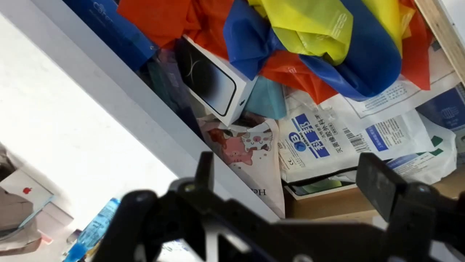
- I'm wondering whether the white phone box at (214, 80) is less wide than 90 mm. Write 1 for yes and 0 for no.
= 0
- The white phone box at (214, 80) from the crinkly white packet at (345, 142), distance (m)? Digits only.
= 0.210
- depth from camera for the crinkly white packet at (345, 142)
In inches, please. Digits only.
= 15.2
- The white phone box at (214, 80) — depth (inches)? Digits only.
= 15.3
